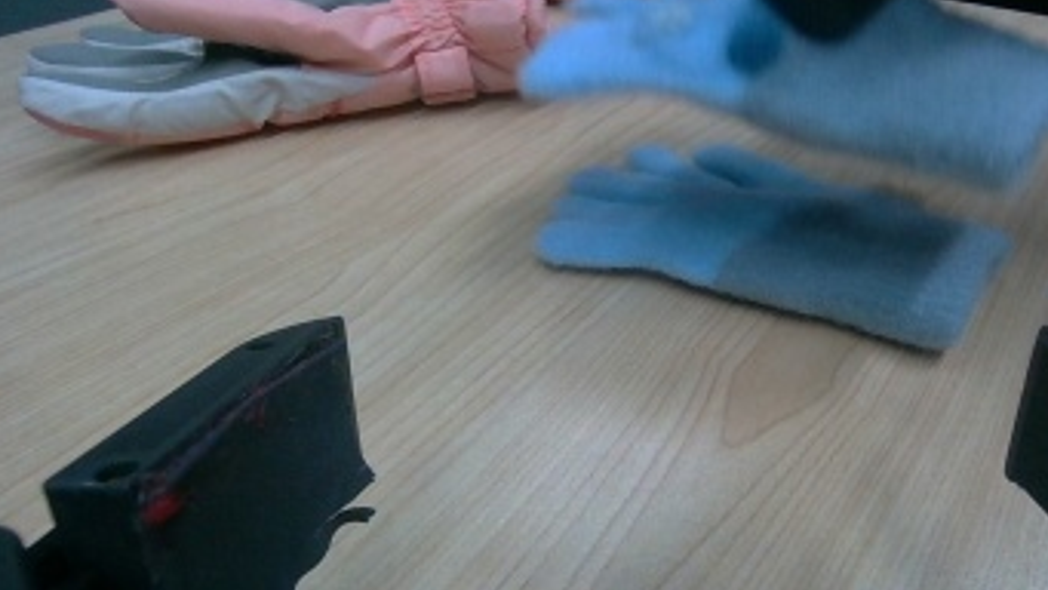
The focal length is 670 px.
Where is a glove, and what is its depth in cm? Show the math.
Position in the image: (831, 253)
Edge pixels: (571, 191), (985, 283)
Span in pixels = sqrt((985 - 571)^2 + (283 - 191)^2) = 424 px
True span ≈ 13.1 cm
Distance = focal length * true span / span in pixels = 670 * 13.1 / 424 = 20.7 cm
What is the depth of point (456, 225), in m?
0.23
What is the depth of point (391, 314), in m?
0.19
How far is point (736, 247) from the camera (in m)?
0.20
